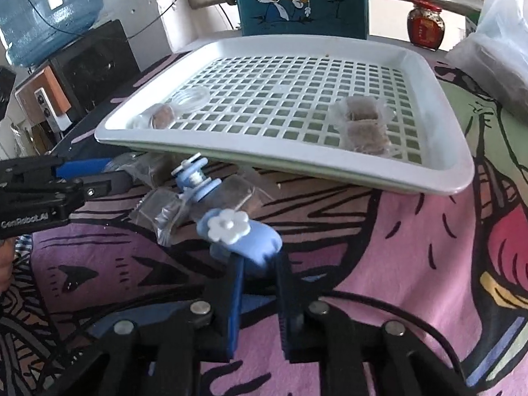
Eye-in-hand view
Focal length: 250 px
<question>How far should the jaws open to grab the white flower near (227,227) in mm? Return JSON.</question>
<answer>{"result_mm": 20}</answer>
